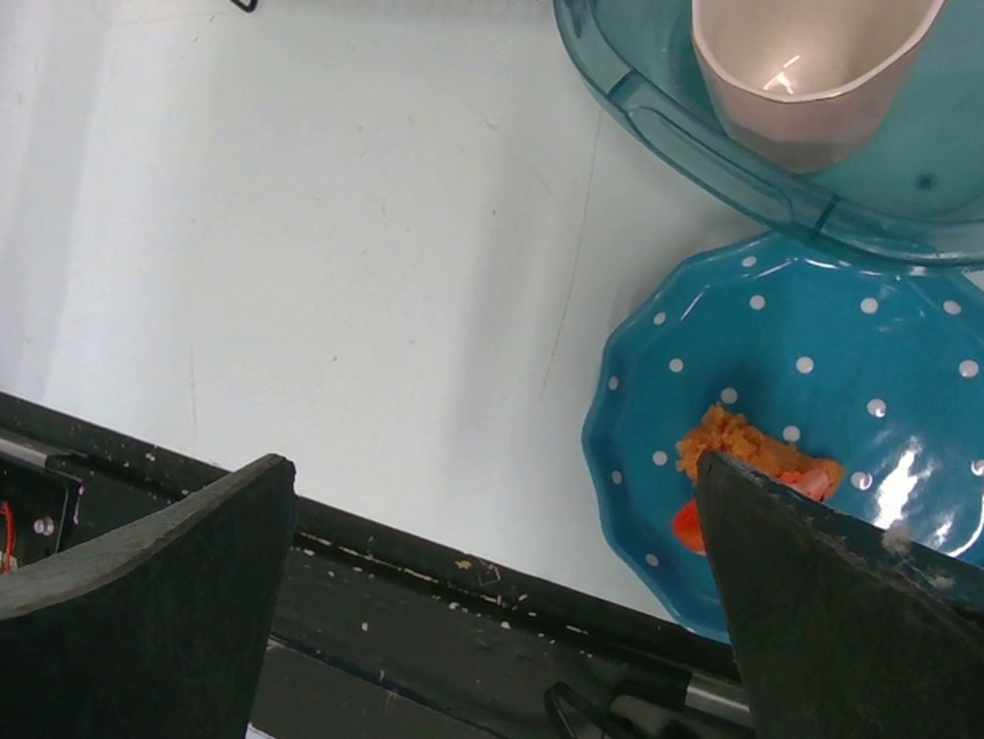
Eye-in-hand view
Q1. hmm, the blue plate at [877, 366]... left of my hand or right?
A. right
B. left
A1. A. right

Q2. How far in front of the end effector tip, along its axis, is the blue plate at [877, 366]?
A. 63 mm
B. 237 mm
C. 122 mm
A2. C. 122 mm

